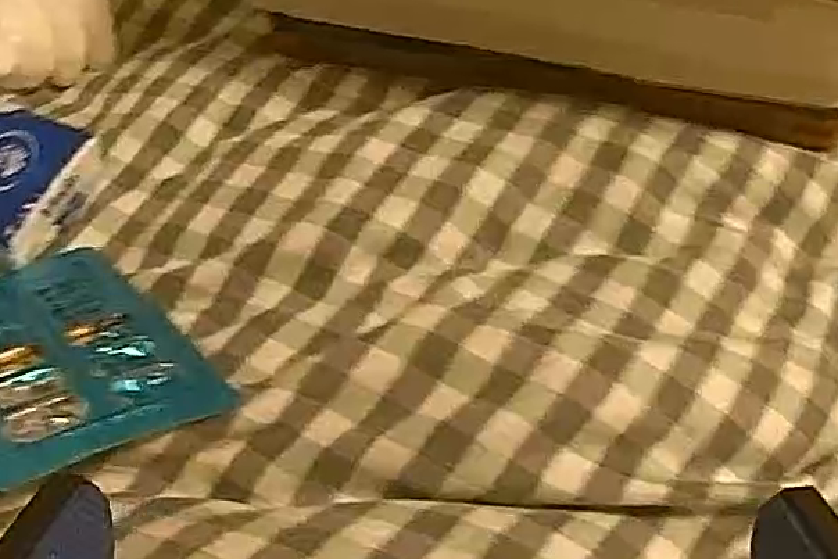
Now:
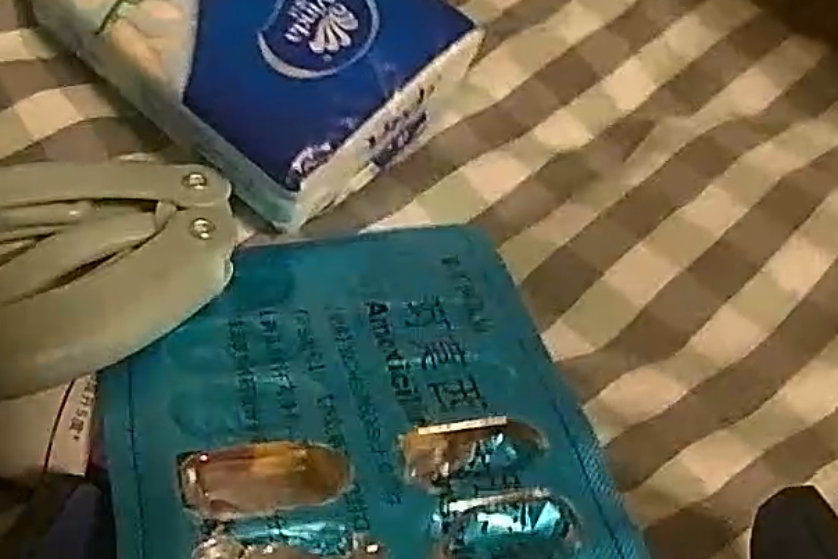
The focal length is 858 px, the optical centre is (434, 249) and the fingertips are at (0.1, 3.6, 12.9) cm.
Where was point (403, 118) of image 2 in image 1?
[62, 196]
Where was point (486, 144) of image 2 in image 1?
[124, 188]
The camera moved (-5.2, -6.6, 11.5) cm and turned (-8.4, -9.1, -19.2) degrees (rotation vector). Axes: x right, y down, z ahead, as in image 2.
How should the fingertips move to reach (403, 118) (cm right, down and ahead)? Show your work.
Match in image 1: (62, 196)
Lens distortion: too large to triangulate
Depth ≈ 15.1 cm
Right of the camera = (x − centre x) × depth / focal length = (403 − 434) × 15.1 / 858 = -0.5 cm
Down from the camera = (y − centre y) × depth / focal length = (118 − 249) × 15.1 / 858 = -2.3 cm
Offset = (right, down, depth) − fingertips = (-0.5, -2.3, 15.1) − (0.1, 3.6, 12.9) = (-0.6, -5.9, 2.2) cm
Between the fingers? no
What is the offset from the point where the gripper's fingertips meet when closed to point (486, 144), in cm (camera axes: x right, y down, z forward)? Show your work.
Match in image 1: (124, 188)
Lens distortion: too large to triangulate
Depth ≈ 16.5 cm
Right of the camera = (x − centre x) × depth / focal length = (486 − 434) × 16.5 / 858 = 1.0 cm
Down from the camera = (y − centre y) × depth / focal length = (144 − 249) × 16.5 / 858 = -2.0 cm
Offset = (right, down, depth) − fingertips = (1.0, -2.0, 16.5) − (0.1, 3.6, 12.9) = (0.9, -5.6, 3.6) cm
Between the fingers? no
